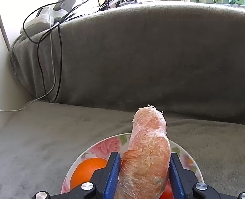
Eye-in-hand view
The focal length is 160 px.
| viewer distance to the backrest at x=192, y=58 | 8.5 in |
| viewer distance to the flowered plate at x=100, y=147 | 8.6 in |
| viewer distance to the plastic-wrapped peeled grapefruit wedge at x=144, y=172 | 3.5 in |
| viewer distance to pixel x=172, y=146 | 7.5 in |
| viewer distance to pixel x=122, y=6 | 9.4 in |
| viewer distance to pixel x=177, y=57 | 8.9 in |
